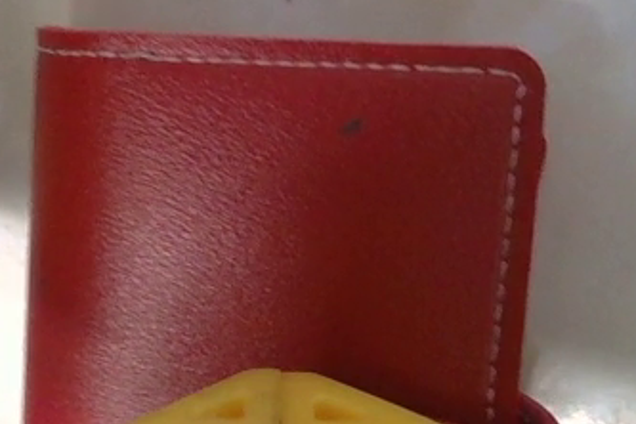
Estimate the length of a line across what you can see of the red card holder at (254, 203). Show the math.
Real size ≈ 6.4 cm
Edge pixels: (32, 247), (530, 249)
Apparent size = √((530 - 32)² + (249 - 247)²) = 498 px
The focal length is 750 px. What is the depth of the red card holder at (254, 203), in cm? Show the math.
Depth = focal length · real size / apparent size = 750 · 6.4 / 498 = 9.6 cm
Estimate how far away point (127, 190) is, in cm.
9.4
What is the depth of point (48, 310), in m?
0.10
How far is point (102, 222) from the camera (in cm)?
9.6
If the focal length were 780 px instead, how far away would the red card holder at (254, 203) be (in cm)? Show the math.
Depth = focal length · real size / apparent size = 780 · 6.4 / 498 = 10.0 cm
